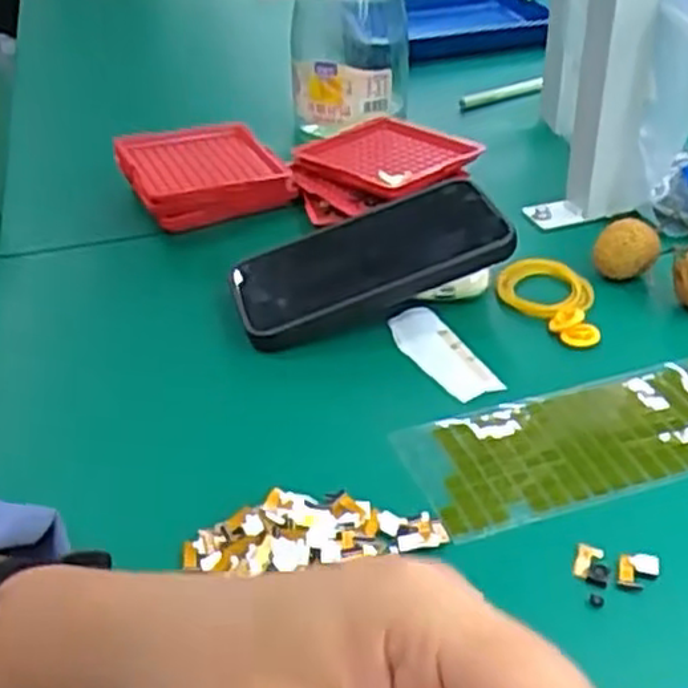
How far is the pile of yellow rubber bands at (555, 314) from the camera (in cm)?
50.4
